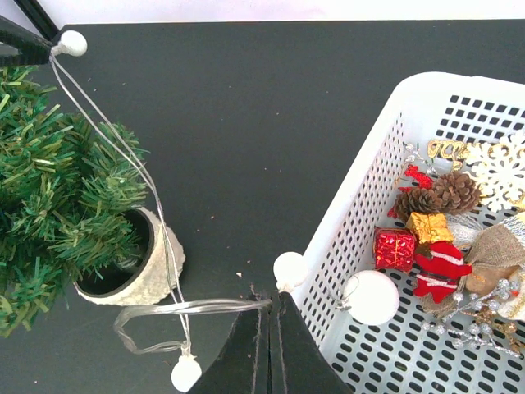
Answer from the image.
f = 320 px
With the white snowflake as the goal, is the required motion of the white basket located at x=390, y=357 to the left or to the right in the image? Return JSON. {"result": "right"}
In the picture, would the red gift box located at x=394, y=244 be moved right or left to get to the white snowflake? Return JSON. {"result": "right"}
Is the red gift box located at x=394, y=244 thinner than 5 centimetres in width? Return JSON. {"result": true}
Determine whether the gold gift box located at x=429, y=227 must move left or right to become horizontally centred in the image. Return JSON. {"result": "left"}
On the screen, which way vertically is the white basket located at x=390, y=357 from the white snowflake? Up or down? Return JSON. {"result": "down"}
